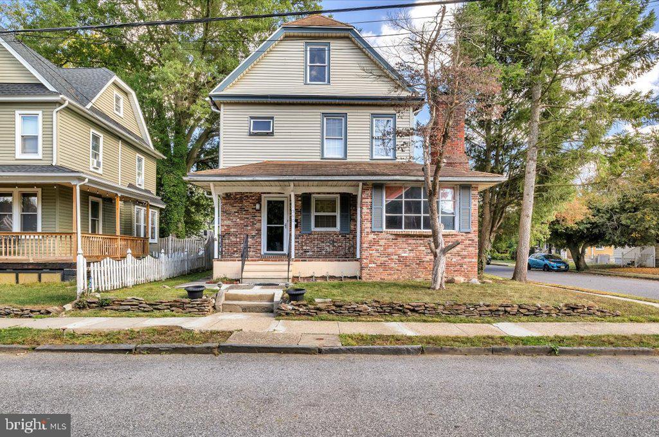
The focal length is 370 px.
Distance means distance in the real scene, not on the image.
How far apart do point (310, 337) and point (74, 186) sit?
12.5 metres

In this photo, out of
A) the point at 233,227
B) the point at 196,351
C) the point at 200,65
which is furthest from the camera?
the point at 200,65

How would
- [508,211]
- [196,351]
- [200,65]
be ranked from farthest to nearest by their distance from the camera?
1. [200,65]
2. [508,211]
3. [196,351]

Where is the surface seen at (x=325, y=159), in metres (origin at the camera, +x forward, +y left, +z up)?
(14.55, 0.15, 2.32)

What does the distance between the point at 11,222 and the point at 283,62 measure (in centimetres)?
1215

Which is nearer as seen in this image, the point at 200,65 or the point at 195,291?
the point at 195,291

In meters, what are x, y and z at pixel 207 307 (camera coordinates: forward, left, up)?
(8.49, 2.78, -2.03)

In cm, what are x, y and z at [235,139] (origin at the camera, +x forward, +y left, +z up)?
(1440, 362, 304)

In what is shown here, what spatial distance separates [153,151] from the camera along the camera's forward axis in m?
21.4

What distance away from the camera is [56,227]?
14328mm

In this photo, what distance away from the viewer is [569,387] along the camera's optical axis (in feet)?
15.5

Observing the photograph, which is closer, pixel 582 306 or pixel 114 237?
pixel 582 306

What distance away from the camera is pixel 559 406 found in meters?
4.12

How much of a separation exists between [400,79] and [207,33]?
19.1m

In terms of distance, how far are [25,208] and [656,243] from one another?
36.2m

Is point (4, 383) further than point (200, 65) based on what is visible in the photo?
No

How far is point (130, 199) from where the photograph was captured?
18.5m

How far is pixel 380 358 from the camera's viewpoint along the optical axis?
5.89m

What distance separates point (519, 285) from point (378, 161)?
21.6 ft

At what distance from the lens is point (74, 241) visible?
43.1 ft

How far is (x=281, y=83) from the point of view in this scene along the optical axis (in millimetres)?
14766

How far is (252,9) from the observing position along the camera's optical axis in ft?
78.3

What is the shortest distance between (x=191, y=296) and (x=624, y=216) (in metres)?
27.4
